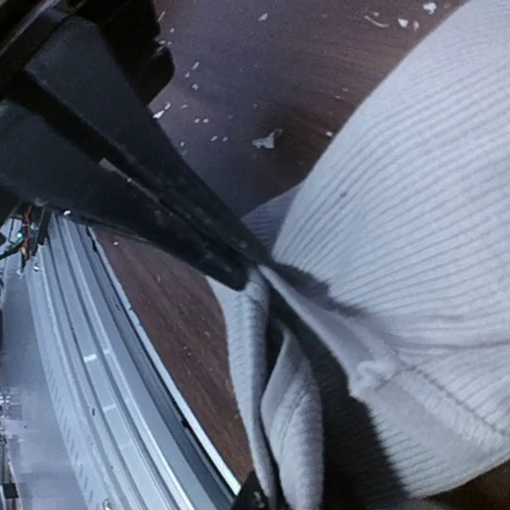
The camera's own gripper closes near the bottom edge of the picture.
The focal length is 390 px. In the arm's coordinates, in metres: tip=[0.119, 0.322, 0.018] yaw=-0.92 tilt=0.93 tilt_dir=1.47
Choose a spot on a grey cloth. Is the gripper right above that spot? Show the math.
Grey cloth: pixel (463, 246)
Spot straight below the gripper: (326, 475)
Gap right in the picture: about 0.047 m
Gap up in the picture: about 0.053 m
Picture right, in the arm's axes = (cos(yaw), sin(yaw)) = (cos(-0.92), sin(-0.92)) = (0.606, -0.796)
Picture up, in the arm's axes = (-sin(yaw), cos(yaw)) = (0.796, 0.606)
Move = gap right * picture right + gap up * picture up = 0.047 * (0.606, -0.796) + 0.053 * (0.796, 0.606) = (0.071, -0.005) m
Goal = tip + move = (0.119, 0.322) + (0.071, -0.005) = (0.190, 0.317) m
Length of the move = sqrt(0.071^2 + (-0.005)^2) = 0.071 m
Lined up (within 0.02 m)? 0.071 >= 0.02, so no
